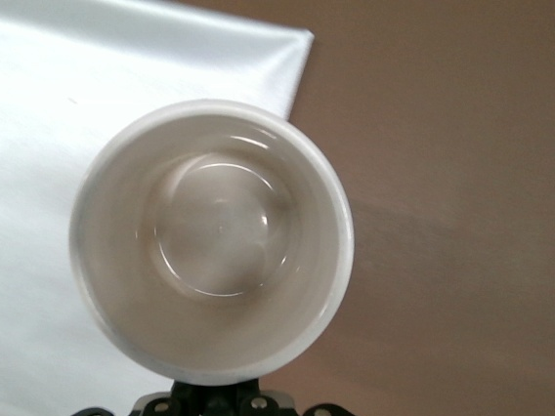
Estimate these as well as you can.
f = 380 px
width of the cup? 9.9 centimeters
